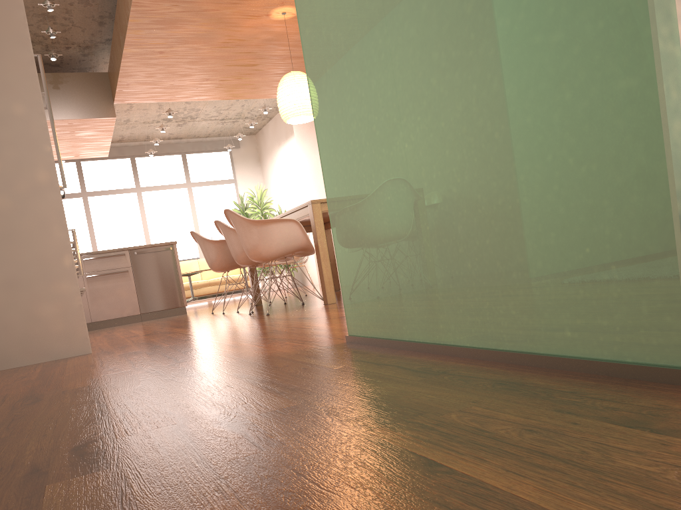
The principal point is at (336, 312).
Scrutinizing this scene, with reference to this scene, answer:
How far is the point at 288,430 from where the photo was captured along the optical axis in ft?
3.52

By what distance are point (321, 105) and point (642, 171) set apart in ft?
4.18

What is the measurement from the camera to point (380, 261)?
183cm

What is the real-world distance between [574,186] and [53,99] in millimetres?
7683

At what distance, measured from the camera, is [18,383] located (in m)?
2.55

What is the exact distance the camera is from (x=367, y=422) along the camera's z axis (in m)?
1.04

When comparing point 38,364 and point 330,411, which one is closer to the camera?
point 330,411

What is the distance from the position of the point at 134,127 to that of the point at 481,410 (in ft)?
36.5

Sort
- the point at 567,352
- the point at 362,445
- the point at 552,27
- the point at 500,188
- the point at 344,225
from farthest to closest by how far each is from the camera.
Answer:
the point at 344,225 > the point at 500,188 > the point at 567,352 > the point at 552,27 > the point at 362,445

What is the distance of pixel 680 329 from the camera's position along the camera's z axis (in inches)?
37.6

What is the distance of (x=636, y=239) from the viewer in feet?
3.27

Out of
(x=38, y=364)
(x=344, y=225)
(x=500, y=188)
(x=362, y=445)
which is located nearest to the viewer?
(x=362, y=445)

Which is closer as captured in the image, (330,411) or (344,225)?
(330,411)

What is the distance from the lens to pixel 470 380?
1239 mm

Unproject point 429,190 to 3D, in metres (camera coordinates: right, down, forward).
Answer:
(0.24, -0.31, 1.52)

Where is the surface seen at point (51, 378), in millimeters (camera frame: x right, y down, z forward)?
(-1226, 289, 2528)

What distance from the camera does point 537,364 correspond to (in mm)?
1257

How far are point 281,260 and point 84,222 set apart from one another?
739 centimetres

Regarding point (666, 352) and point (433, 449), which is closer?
point (433, 449)

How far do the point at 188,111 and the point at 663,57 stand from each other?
8245mm

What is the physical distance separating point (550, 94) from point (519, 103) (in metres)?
0.09

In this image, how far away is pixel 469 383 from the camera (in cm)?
121

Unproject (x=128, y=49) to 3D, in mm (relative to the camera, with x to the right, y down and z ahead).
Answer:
(-2113, -2670, 5963)
